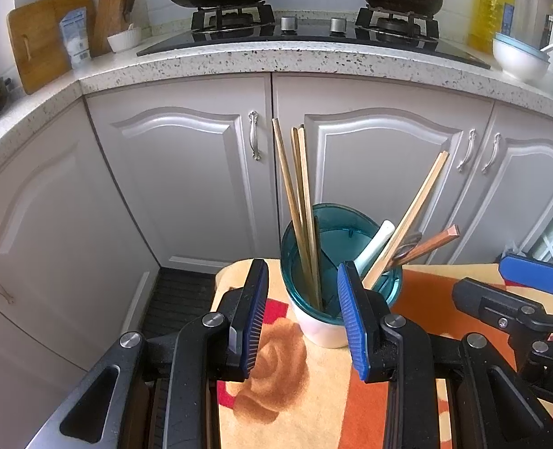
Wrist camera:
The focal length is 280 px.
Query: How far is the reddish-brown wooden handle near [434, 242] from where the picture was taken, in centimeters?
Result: approximately 20.2 centimeters
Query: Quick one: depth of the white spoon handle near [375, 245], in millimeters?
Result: approximately 269 millimeters
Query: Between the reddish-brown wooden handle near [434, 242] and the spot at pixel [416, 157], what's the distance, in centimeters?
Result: approximately 37.3 centimeters
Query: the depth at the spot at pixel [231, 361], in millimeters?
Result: approximately 72 millimeters
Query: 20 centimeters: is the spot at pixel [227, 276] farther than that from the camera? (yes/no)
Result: yes
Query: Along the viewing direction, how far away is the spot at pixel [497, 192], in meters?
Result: approximately 0.531 meters
